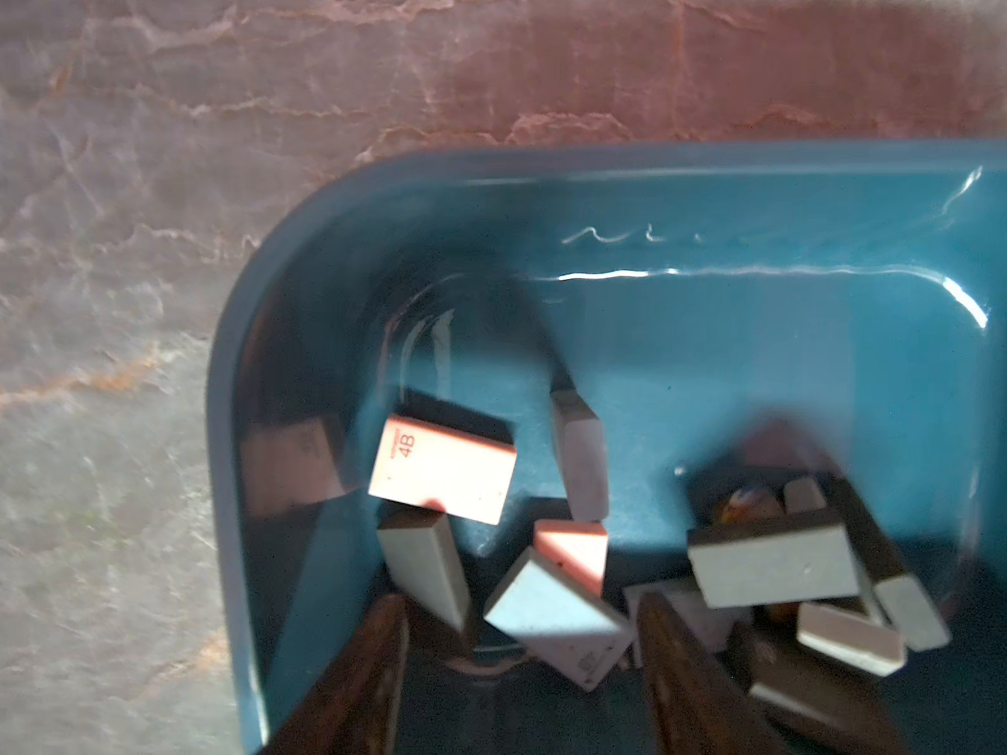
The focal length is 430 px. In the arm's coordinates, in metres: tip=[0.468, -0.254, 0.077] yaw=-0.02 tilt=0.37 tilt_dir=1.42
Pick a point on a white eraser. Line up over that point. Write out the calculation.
White eraser: at (565, 625)
Where the gripper would land: (512, 506)
Offset right in the picture ≈ 0.017 m
Offset up in the picture ≈ -0.031 m
Picture right, in the arm's axes = (cos(yaw), sin(yaw)) = (cos(-0.02), sin(-0.02)) = (1.000, -0.020)
Picture up, in the arm's axes = (-sin(yaw), cos(yaw)) = (0.020, 1.000)
Move = offset right × picture right + offset up × picture up = 0.017 × (1.000, -0.020) + (-0.031) × (0.020, 1.000) = (0.016, -0.031) m
New position = tip + move = (0.468, -0.254) + (0.016, -0.031) = (0.484, -0.285) m
Distance to move = √(0.016² + (-0.031)²) = 0.035 m
Lined up already (within 0.02 m)? 0.035 ≥ 0.02, so no
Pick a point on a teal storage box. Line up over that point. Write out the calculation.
Teal storage box: at (884, 297)
Where the gripper would land: (512, 506)
Offset right in the picture ≈ 0.130 m
Offset up in the picture ≈ 0.070 m
Picture right, in the arm's axes = (cos(yaw), sin(yaw)) = (cos(-0.02), sin(-0.02)) = (1.000, -0.020)
Picture up, in the arm's axes = (-sin(yaw), cos(yaw)) = (0.020, 1.000)
Move = offset right × picture right + offset up × picture up = 0.130 × (1.000, -0.020) + 0.070 × (0.020, 1.000) = (0.131, 0.067) m
New position = tip + move = (0.468, -0.254) + (0.131, 0.067) = (0.599, -0.187) m
Distance to move = √(0.131² + 0.067²) = 0.147 m
Lined up already (within 0.02 m)? 0.147 ≥ 0.02, so no
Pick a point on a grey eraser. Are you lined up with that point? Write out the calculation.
Grey eraser: at (783, 559)
Where the gripper would land: (512, 506)
Offset right in the picture ≈ 0.082 m
Offset up in the picture ≈ -0.006 m
Picture right, in the arm's axes = (cos(yaw), sin(yaw)) = (cos(-0.02), sin(-0.02)) = (1.000, -0.020)
Picture up, in the arm's axes = (-sin(yaw), cos(yaw)) = (0.020, 1.000)
Move = offset right × picture right + offset up × picture up = 0.082 × (1.000, -0.020) + (-0.006) × (0.020, 1.000) = (0.082, -0.008) m
New position = tip + move = (0.468, -0.254) + (0.082, -0.008) = (0.550, -0.262) m
Distance to move = √(0.082² + (-0.008)²) = 0.082 m
Lined up (within 0.02 m)? 0.082 ≥ 0.02, so no
